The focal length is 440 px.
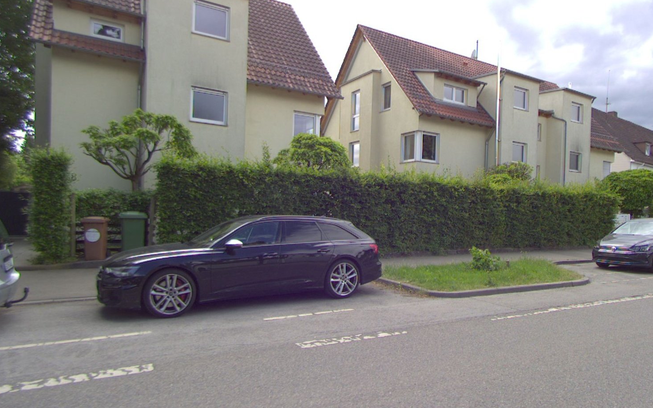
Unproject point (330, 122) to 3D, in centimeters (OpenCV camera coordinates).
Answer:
(33, -497, 2802)

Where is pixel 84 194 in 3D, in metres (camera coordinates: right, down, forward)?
(-5.61, -0.19, 10.77)

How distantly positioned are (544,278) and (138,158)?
1251cm

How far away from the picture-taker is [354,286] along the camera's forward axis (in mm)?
8553

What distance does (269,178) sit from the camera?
1193cm

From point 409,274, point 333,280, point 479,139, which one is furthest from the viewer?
point 479,139

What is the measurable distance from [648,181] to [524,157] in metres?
7.12

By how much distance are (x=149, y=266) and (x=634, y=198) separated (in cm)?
2518

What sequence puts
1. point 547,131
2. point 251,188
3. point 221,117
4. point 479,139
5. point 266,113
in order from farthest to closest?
point 547,131 → point 479,139 → point 266,113 → point 221,117 → point 251,188

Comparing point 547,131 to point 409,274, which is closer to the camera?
point 409,274

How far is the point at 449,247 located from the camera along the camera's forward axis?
14.7 m

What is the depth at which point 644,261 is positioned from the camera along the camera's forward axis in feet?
38.6

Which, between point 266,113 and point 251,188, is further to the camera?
point 266,113

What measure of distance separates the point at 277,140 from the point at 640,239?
498 inches

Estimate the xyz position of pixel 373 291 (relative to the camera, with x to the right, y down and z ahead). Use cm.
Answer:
(90, 158, 814)

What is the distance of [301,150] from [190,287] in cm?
726

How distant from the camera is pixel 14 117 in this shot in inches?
838

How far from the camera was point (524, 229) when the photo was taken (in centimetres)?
1678

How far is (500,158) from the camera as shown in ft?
71.1

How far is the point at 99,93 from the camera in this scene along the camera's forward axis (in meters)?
14.6

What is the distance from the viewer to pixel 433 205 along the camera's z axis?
14570mm

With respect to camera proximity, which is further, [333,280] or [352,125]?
[352,125]

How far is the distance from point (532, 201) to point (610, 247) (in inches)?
188
